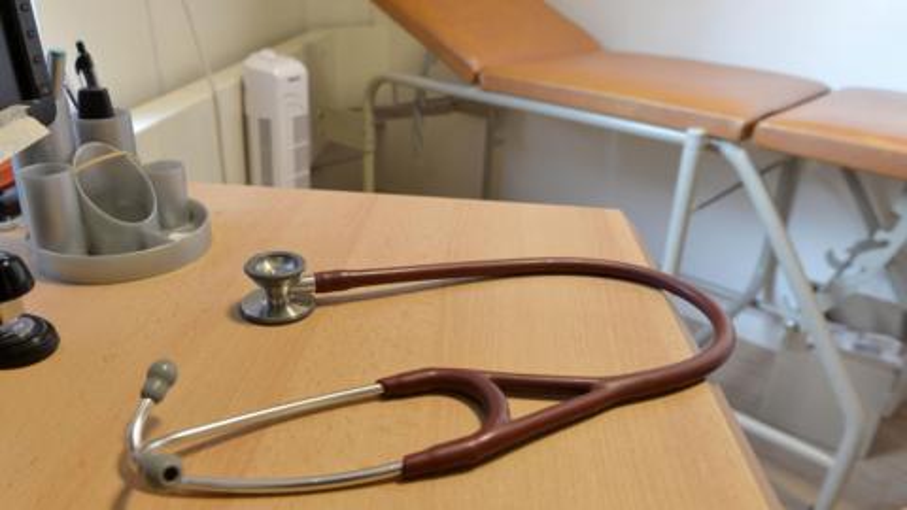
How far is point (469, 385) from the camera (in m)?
0.46
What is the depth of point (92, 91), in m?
0.61
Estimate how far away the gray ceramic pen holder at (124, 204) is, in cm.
58.9
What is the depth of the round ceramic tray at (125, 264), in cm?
58.1
